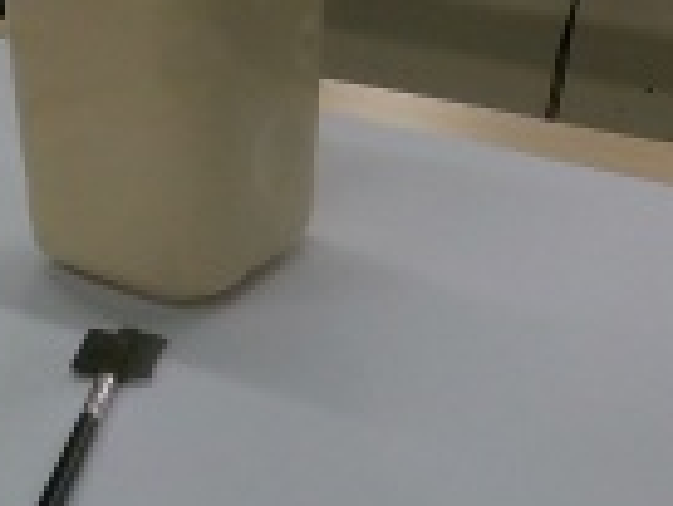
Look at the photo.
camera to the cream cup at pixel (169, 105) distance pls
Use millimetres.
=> 315 mm.
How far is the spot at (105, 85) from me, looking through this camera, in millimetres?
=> 319 mm.
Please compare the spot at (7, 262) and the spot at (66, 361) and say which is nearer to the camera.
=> The spot at (66, 361).
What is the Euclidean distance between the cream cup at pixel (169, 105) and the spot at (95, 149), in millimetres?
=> 33 mm.
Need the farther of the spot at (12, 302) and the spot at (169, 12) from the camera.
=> The spot at (12, 302).
